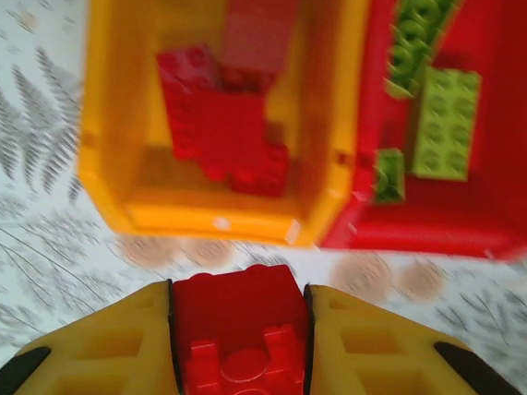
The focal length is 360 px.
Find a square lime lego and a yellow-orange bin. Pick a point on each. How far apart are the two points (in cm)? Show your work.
Square lime lego: pixel (448, 104), depth ≈ 21.1 cm
Yellow-orange bin: pixel (159, 2), depth ≈ 22.2 cm
Difference across the image ≈ 18.5 cm
Depth difference = 22.2 - 21.1 = 1.1 cm
Total distance = sqrt(difference across the image^2 + depth difference^2) = sqrt(18.5^2 + 1.1^2) = 18.5 cm
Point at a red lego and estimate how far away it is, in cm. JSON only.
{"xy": [241, 335], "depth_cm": 7.0}
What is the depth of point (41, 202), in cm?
23.8
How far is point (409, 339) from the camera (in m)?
0.064
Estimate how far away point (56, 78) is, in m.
0.230
